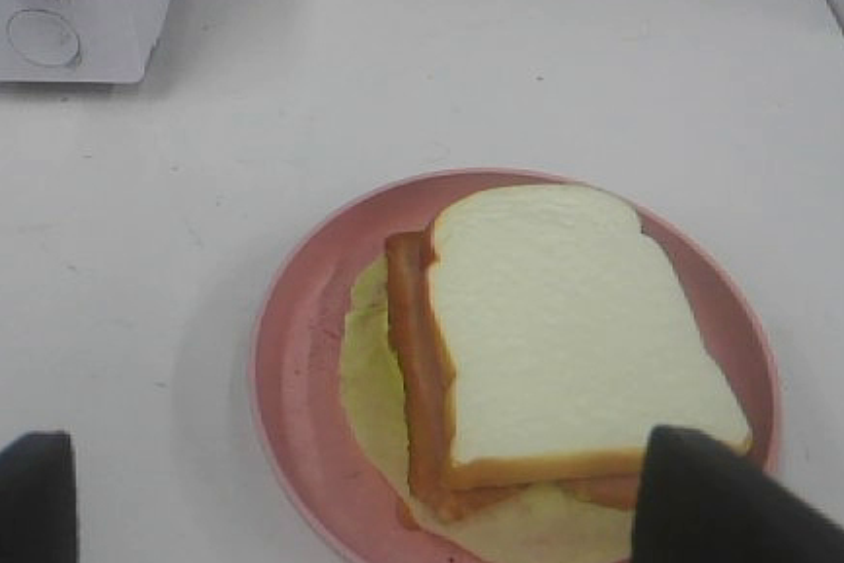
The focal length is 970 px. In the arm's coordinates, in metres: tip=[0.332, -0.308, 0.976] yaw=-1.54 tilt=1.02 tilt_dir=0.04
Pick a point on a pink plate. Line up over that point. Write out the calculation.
Pink plate: pixel (338, 489)
Where the gripper would land: below the picture
Error right in the picture ≈ -0.002 m
Error up in the picture ≈ 0.104 m
Picture right, in the arm's axes = (cos(yaw), sin(yaw)) = (cos(-1.54), sin(-1.54)) = (0.031, -1.000)
Picture up, in the arm's axes = (-sin(yaw), cos(yaw)) = (1.000, 0.031)
Move = error right · picture right + error up · picture up = -0.002 · (0.031, -1.000) + 0.104 · (1.000, 0.031) = (0.104, 0.005) m
Goal = tip + move = (0.332, -0.308) + (0.104, 0.005) = (0.436, -0.303) m
Length of the move = √(0.104² + 0.005²) = 0.104 m
Lined up already (within 0.02 m)? 0.104 ≥ 0.02, so no
